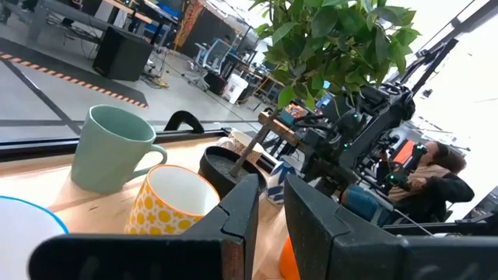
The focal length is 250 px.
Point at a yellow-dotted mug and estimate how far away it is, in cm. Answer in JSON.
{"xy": [177, 197], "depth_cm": 29.6}
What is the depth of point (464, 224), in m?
0.575
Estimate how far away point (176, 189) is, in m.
0.298
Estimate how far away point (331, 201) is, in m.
0.078
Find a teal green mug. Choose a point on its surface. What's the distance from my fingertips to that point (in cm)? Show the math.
Where the fingertips would meet: pixel (274, 186), depth ≈ 11.0 cm
Teal green mug: pixel (99, 174), depth ≈ 32.6 cm
Forward = object depth - fingertip depth = 32.6 - 11.0 = 21.6 cm
Right of the fingertips ≈ -20.8 cm
Down from the fingertips ≈ 2.3 cm
Total distance = √(forward² + right² + down²) = √(21.6² + (-20.8)² + 2.3²) = 30.1 cm
